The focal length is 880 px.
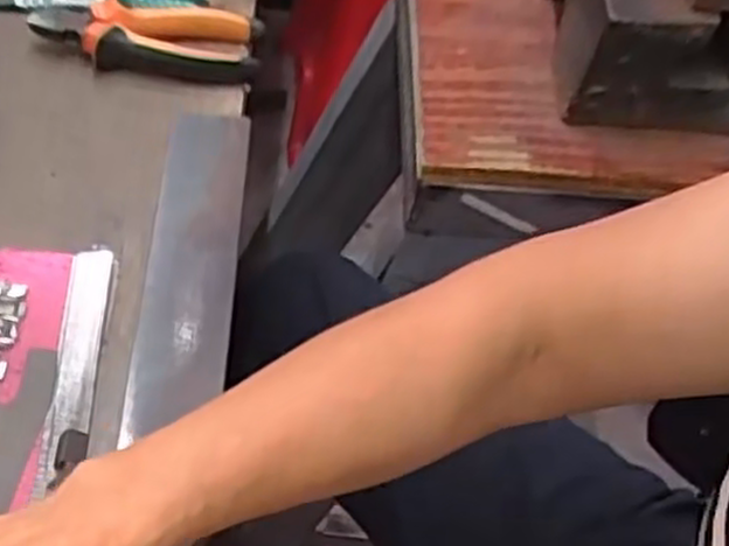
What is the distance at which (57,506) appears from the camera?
31.6cm

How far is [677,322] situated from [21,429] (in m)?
0.29

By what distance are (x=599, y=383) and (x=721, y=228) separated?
7.8 centimetres

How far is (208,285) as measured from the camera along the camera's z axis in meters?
0.48

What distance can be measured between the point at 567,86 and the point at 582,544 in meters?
0.30

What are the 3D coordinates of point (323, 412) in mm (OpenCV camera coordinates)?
(-18, 57, 360)

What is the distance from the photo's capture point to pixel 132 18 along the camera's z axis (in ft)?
1.93

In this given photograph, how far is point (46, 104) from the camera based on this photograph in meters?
0.57

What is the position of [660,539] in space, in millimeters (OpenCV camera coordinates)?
(173, 164, 569)

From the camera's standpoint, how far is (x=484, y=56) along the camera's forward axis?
0.70m

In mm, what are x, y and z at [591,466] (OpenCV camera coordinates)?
(141, 128, 604)

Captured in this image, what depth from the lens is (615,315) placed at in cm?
38.1

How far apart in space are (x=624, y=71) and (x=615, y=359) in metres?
0.29

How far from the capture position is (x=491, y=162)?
0.63 meters

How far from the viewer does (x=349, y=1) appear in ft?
4.33

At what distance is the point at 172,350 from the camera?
1.479ft
